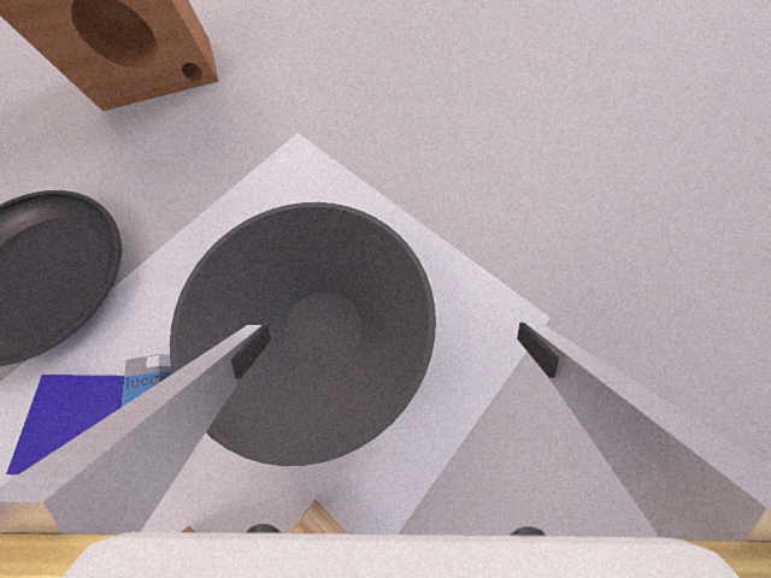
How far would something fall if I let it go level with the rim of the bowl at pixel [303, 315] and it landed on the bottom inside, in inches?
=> About 1.8 inches
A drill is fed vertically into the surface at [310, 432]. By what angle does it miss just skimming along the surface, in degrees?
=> About 41 degrees
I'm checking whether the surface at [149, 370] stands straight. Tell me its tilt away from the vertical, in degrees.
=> About 90 degrees
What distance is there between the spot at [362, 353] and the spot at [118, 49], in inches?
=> About 13.5 inches
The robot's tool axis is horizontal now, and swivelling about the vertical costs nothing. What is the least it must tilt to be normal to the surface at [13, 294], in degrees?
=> About 90 degrees
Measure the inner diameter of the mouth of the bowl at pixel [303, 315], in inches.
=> About 5.5 inches
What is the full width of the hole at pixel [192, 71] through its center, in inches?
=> About 0.6 inches
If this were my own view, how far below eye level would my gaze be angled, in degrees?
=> About 73 degrees
